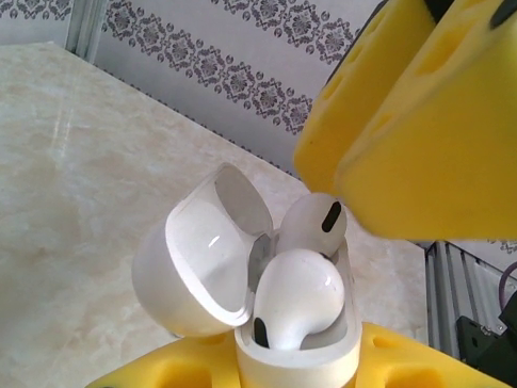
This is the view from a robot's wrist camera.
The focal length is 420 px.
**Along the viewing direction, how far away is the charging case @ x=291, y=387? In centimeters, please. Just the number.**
6.3

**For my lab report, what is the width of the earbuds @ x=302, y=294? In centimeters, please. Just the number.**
1.4

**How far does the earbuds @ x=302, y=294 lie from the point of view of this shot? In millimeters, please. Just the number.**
68

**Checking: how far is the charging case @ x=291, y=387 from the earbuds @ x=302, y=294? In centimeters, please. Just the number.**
1.4

